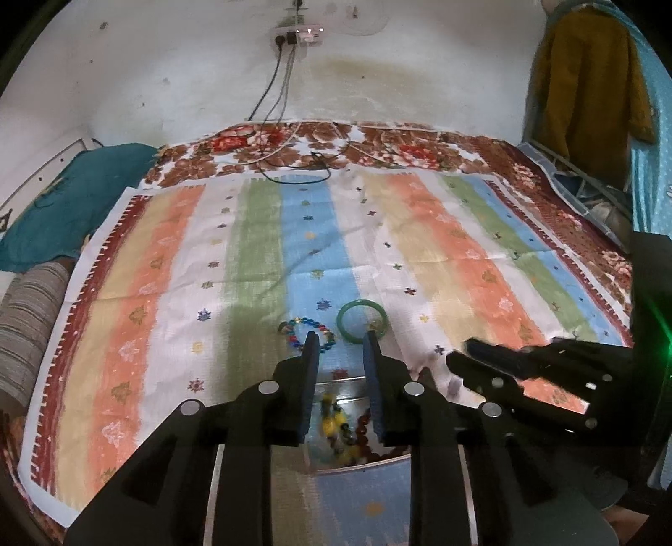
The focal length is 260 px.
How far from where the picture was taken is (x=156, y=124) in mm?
691

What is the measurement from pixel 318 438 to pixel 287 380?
0.21 metres

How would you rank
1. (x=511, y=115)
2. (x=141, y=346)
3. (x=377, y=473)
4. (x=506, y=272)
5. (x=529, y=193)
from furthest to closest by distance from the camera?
1. (x=511, y=115)
2. (x=529, y=193)
3. (x=506, y=272)
4. (x=141, y=346)
5. (x=377, y=473)

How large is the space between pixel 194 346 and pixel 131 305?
17.0 centimetres

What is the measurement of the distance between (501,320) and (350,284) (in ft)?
0.89

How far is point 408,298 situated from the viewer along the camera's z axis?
0.40 metres

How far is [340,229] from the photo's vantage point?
1.697 ft

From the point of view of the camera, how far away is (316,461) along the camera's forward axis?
0.738 feet

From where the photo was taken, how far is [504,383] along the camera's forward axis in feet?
0.37

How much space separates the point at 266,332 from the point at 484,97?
1275 mm

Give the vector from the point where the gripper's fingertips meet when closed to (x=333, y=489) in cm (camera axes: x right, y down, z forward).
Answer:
(-0.8, 18.7, 7.2)

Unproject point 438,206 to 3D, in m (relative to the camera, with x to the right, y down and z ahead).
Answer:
(0.256, -0.183, 0.624)

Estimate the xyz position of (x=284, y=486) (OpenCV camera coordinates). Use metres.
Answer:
(-0.059, 0.218, 0.199)

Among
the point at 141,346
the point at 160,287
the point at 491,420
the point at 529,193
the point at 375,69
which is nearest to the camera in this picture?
the point at 491,420

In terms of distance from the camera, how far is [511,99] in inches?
32.59

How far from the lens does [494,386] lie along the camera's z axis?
113mm

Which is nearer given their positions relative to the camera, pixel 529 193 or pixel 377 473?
pixel 377 473

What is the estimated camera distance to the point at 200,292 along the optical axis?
37.6 cm

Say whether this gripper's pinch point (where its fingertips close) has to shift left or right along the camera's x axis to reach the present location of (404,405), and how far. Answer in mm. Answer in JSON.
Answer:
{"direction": "right", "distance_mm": 21}

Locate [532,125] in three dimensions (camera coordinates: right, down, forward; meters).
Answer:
(0.992, -0.783, 0.884)

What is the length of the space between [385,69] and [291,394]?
3.520ft

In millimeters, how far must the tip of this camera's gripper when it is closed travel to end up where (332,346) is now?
217

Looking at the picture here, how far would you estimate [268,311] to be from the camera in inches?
14.51

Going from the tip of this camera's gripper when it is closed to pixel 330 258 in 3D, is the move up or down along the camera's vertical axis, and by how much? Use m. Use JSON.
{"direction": "up", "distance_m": 0.066}

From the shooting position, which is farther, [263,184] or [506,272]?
[263,184]

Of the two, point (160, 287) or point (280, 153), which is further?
point (280, 153)

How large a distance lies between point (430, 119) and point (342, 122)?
1.280 feet
